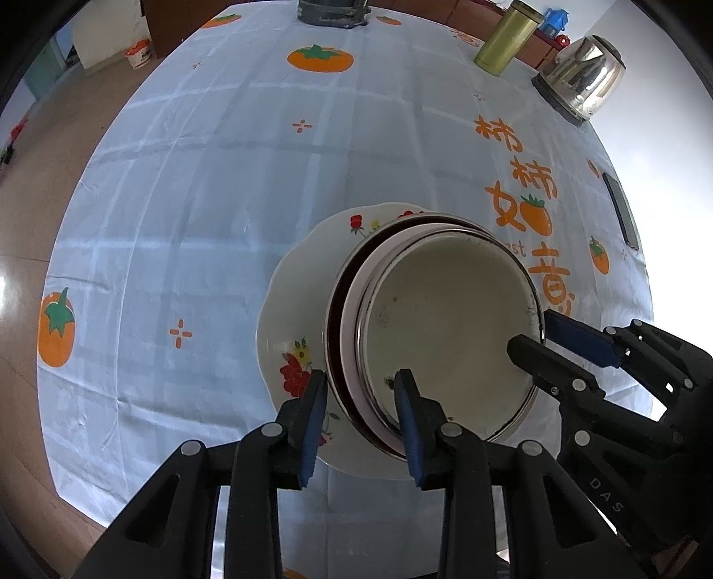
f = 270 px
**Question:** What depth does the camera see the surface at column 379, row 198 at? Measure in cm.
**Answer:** 22.2 cm from the camera.

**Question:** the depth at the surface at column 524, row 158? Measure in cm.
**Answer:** The surface at column 524, row 158 sits about 28.0 cm away.

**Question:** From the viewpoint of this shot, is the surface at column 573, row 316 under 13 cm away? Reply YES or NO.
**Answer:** NO

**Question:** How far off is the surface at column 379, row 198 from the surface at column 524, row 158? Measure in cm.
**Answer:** It's about 23.9 cm.

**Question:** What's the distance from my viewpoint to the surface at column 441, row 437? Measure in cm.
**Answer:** I'd estimate 7.3 cm.

